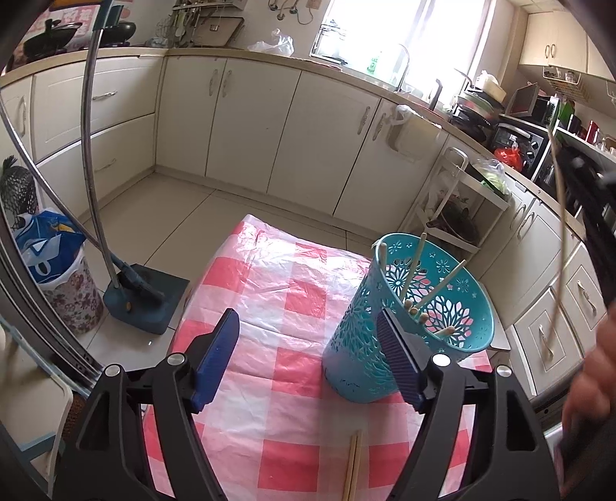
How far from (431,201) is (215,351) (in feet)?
3.960

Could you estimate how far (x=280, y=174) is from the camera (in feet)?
3.829

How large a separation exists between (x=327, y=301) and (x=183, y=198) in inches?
43.65

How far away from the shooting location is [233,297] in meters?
0.284

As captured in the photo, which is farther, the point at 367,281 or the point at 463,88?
the point at 463,88

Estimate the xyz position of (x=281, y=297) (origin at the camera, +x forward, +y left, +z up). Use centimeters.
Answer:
(31.3, 3.3, -6.3)

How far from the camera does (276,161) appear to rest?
1127mm

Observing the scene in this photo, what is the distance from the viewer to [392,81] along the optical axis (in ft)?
4.047

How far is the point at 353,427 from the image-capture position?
0.204m

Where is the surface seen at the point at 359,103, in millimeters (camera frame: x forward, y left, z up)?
(900, -239, 657)

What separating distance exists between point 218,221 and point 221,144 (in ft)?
1.351

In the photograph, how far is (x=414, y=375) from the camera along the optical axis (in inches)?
2.68

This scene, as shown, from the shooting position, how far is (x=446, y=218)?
1.003m

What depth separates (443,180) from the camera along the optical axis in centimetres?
95.3

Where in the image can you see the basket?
(408,328)

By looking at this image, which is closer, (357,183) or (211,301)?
(211,301)

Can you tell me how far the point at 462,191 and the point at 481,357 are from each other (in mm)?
998

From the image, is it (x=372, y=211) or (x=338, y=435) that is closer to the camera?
(x=338, y=435)
